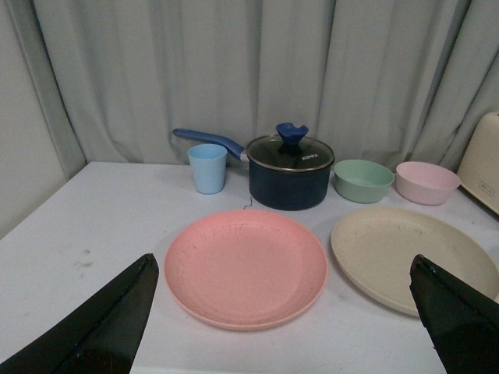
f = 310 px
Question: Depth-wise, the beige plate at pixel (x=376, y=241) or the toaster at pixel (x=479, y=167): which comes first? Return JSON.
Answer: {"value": "beige plate"}

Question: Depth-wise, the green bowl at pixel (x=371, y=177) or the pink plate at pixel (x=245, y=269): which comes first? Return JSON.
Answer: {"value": "pink plate"}

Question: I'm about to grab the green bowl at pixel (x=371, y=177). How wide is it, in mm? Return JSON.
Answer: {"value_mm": 114}

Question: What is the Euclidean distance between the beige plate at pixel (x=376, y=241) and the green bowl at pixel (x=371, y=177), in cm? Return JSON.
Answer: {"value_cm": 21.1}

